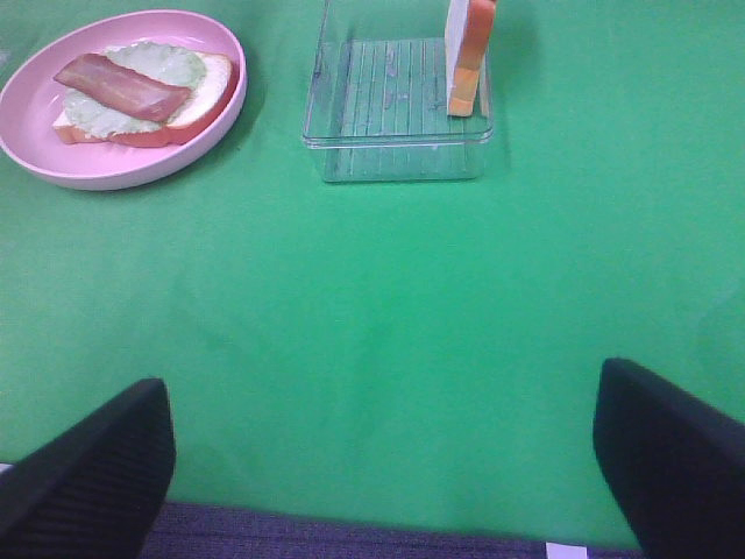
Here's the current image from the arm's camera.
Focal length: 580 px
Quick question: the bread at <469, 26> or the bacon, which is closer to the gripper's fingertips?
bread
Taking the plate at <105, 165> as the reference point, is the bread to the right or to the left in the picture?
right
Should the bread go down or up in the frame in order to reach the plate at <105, 165>?
down
